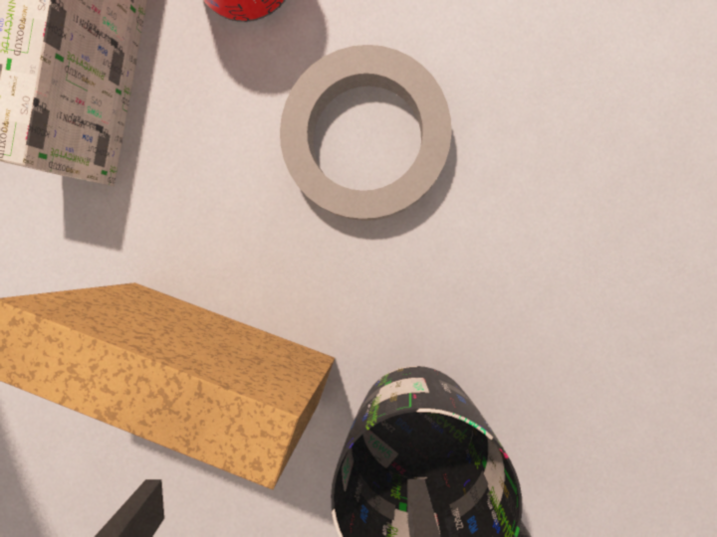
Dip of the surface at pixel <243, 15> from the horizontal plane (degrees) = 90°
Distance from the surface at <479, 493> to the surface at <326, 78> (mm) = 277 millimetres
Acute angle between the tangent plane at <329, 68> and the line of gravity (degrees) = 90°
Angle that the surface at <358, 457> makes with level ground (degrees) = 86°
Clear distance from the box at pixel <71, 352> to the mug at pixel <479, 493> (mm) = 24 millimetres
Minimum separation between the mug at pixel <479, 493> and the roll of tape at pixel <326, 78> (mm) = 104 millimetres
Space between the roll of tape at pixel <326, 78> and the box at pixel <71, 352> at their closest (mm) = 96 millimetres
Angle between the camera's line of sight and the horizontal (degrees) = 85°
